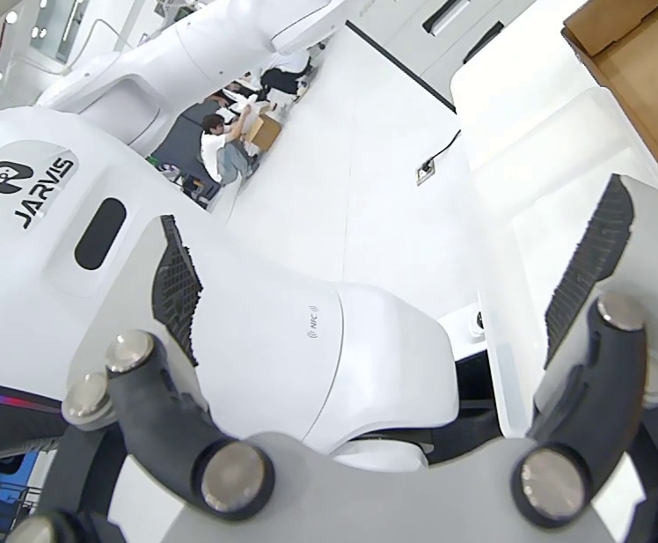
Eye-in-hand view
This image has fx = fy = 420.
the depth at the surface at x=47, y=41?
The surface at x=47, y=41 sits about 542.3 cm away.
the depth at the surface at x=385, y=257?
The surface at x=385, y=257 sits about 214.3 cm away.
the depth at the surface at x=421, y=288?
The surface at x=421, y=288 sits about 179.8 cm away.
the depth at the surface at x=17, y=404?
The surface at x=17, y=404 sits about 34.7 cm away.
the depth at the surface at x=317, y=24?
The surface at x=317, y=24 sits about 41.9 cm away.
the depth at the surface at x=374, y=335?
The surface at x=374, y=335 sits about 51.6 cm away.
